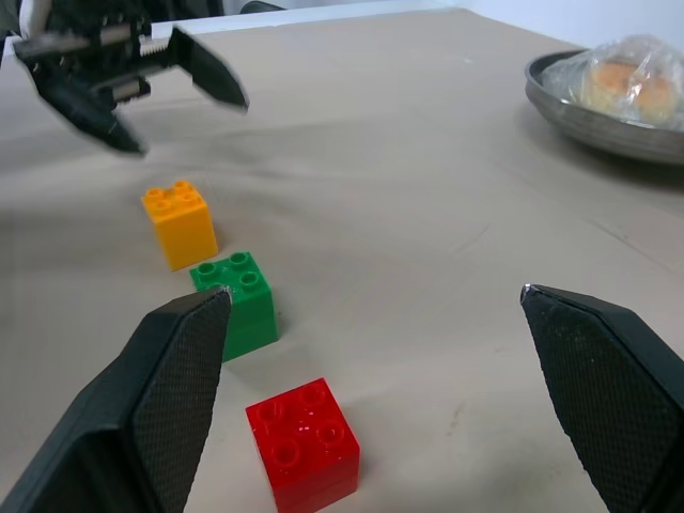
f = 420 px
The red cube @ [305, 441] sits 137 mm from the camera.
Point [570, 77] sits 386 mm from the camera.
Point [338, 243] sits 266 mm from the camera.
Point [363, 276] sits 243 mm from the camera.
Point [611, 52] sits 356 mm from the camera.
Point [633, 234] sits 277 mm from the camera.
